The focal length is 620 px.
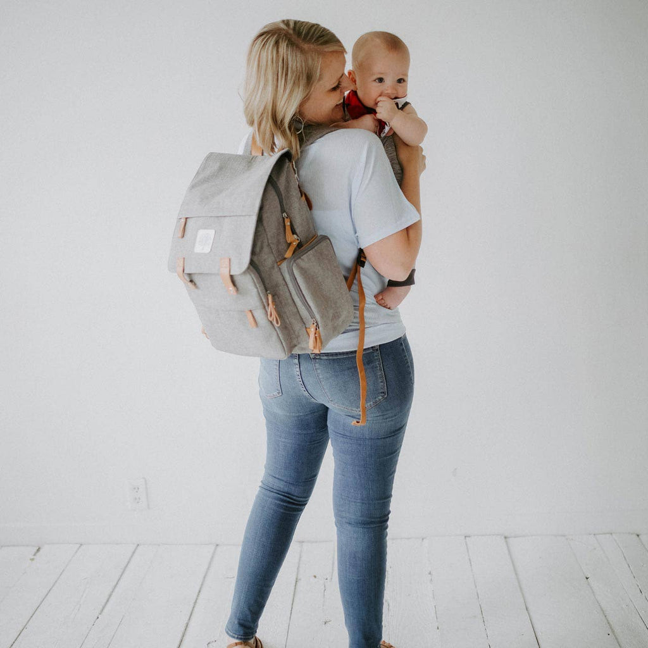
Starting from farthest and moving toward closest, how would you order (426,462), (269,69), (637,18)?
(426,462)
(637,18)
(269,69)

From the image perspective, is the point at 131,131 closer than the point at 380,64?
No

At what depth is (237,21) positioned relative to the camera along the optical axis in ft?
5.40

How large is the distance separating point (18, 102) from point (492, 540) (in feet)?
6.21

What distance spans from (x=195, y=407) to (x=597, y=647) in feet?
4.11

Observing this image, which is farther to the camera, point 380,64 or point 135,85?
point 135,85

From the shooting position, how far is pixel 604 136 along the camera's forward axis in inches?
65.8

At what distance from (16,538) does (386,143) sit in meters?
1.74

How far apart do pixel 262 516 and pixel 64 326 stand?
92 cm

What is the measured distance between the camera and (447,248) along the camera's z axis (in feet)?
5.74

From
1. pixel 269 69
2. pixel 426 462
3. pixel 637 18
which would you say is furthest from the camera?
pixel 426 462

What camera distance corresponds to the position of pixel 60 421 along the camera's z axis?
1943mm

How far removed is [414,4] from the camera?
1.61 metres

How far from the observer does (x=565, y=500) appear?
6.36 feet

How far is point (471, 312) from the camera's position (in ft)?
5.90

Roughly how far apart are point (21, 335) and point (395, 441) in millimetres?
1254

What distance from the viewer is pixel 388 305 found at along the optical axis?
1.20 metres

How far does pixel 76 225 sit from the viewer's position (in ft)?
5.83

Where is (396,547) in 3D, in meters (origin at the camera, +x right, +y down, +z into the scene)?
(0.23, 0.70, 1.93)

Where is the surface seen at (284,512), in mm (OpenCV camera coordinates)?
(-86, 410, 1343)

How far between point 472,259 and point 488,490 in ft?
2.42

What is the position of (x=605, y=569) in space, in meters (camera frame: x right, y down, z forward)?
(0.81, 0.70, 1.78)
